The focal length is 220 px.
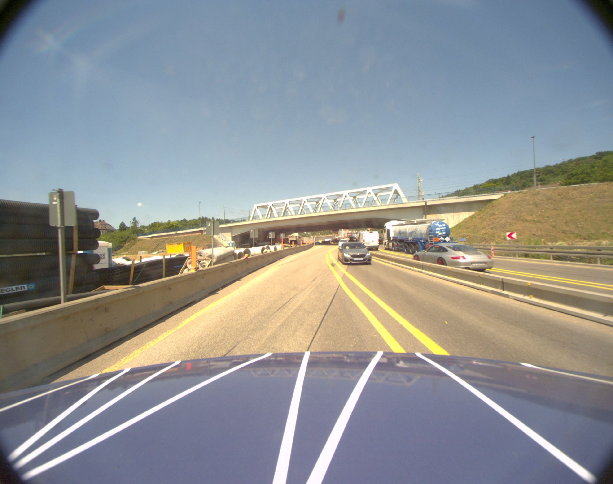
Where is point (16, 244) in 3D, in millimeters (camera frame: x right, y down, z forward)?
(-6908, 8, 5112)

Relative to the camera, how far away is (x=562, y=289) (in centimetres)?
659

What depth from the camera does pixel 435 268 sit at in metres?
8.52

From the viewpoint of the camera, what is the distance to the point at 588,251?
1064 cm

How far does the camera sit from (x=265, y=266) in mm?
13969

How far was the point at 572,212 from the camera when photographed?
24.6 metres

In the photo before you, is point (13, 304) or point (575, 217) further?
point (575, 217)

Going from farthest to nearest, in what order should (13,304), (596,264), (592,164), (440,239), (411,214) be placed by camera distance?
(592,164)
(411,214)
(440,239)
(596,264)
(13,304)

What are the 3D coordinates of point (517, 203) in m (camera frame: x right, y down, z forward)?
(28.38, -5.56, 29.17)

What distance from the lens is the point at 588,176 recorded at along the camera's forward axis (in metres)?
62.8

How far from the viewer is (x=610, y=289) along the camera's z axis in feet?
21.2

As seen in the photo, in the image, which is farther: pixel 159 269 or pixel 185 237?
pixel 185 237

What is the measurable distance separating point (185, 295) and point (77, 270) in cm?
380

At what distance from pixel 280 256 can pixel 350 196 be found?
162ft

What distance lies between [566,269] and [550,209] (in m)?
24.2

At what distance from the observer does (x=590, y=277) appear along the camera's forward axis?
8.28m

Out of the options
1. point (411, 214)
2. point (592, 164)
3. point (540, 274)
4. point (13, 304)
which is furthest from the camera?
point (592, 164)

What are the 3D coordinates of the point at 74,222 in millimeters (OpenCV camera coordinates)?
(-6691, -613, 6182)

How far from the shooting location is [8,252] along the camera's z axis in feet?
16.2

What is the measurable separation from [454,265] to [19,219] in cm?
1347

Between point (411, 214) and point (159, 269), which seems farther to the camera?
point (411, 214)

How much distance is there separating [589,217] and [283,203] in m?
69.1

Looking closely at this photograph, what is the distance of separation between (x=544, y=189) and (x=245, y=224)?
58.9 meters
